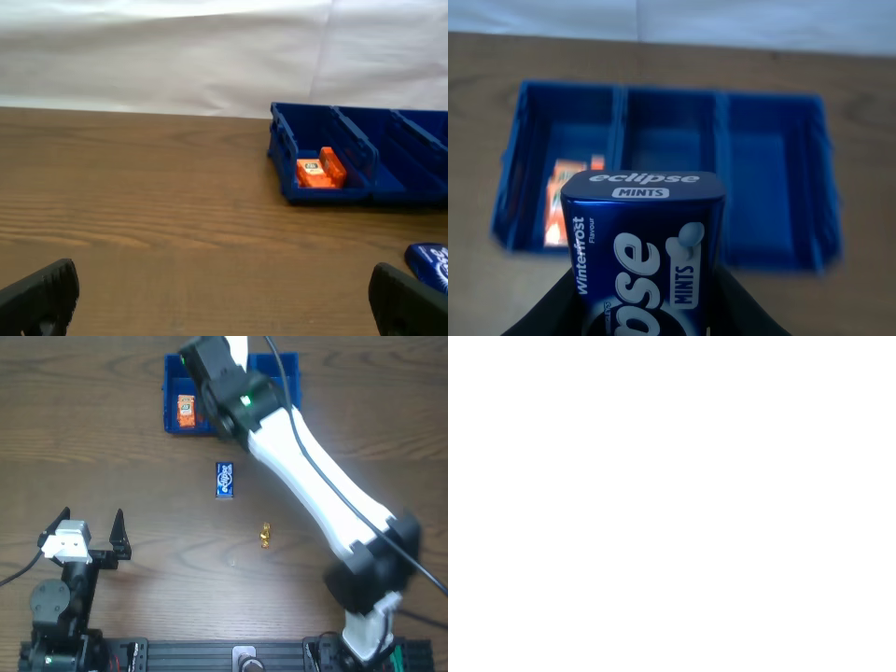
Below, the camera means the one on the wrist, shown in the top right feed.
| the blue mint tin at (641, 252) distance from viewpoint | 0.063 metres |
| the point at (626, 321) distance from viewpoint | 0.068 metres |
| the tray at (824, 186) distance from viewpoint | 0.281 metres |
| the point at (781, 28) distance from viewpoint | 0.390 metres |
